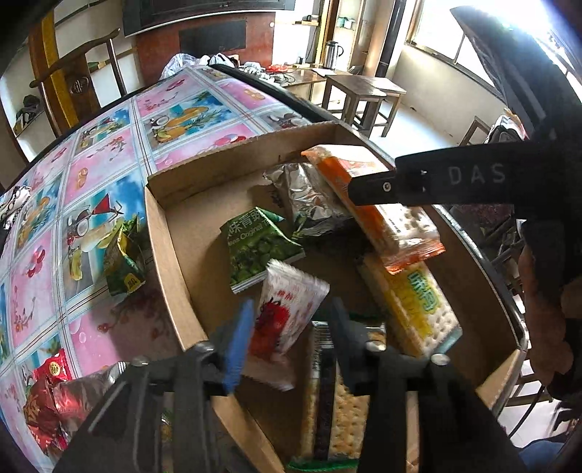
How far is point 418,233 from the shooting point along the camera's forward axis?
131 mm

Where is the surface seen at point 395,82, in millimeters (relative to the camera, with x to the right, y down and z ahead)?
(1363, -2099, 2092)

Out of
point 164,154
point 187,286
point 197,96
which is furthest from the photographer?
point 197,96

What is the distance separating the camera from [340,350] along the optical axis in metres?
0.083

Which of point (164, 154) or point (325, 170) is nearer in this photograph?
point (325, 170)

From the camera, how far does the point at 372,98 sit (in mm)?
1105

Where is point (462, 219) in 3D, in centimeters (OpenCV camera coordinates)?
(120.0, -17.9, 120.6)

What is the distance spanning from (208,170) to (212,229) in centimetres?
5.5

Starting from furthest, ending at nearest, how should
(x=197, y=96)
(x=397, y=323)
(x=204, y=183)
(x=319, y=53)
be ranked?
(x=319, y=53)
(x=197, y=96)
(x=204, y=183)
(x=397, y=323)

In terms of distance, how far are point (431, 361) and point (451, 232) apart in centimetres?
13.7

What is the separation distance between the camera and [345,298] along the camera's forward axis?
0.152 meters

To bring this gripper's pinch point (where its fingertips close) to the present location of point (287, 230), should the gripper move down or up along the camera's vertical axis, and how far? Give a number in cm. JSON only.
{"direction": "up", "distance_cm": 4.5}

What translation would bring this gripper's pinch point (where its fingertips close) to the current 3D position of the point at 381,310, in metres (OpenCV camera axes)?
(0.065, 0.011, 0.014)

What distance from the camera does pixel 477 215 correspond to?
3.616 feet

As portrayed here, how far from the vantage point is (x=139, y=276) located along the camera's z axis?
12.7 centimetres

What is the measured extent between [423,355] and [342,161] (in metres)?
0.150

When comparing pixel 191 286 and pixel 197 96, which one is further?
pixel 197 96

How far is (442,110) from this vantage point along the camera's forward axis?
1.853 meters

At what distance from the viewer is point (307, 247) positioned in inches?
6.71

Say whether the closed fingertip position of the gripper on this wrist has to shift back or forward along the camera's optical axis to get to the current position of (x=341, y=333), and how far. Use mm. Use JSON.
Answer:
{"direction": "back", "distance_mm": 44}

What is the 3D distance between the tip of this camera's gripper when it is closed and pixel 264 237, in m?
0.043

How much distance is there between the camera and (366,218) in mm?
140

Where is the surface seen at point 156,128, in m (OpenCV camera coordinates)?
(-0.202, -0.177, 0.261)

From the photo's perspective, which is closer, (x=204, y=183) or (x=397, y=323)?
(x=397, y=323)

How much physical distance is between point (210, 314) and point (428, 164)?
0.151m

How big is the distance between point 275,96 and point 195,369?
15.12 inches

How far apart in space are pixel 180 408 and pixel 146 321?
0.120 meters
